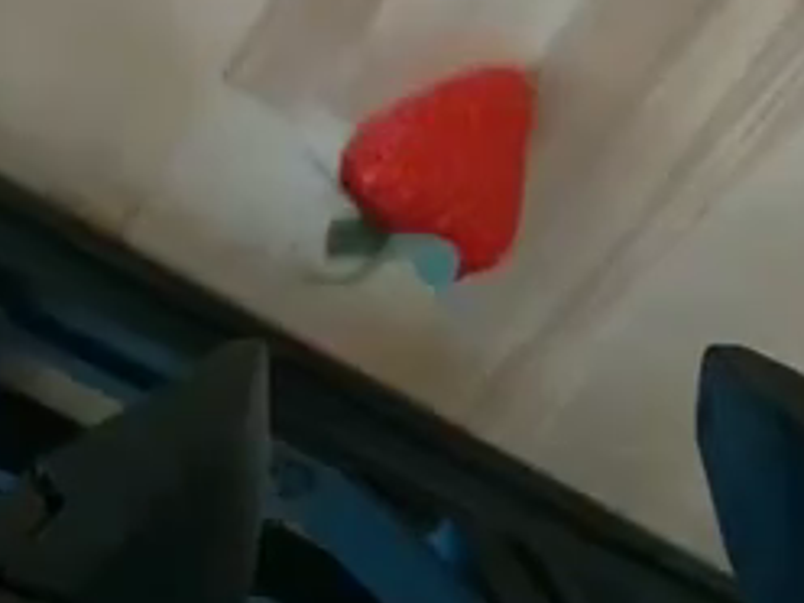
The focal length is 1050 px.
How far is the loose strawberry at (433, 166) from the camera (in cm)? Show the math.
Physical size ≈ 3.6 cm
Edges: (416, 273), (448, 78)
Size in the image = √((448 − 416)² + (273 − 78)²) = 198 px
Depth = focal length × physical size ÷ size in the image = 1050 × 3.6 ÷ 198 = 19.1 cm
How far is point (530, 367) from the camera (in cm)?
23.2
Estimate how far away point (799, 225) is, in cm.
20.7
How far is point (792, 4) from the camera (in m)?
0.183
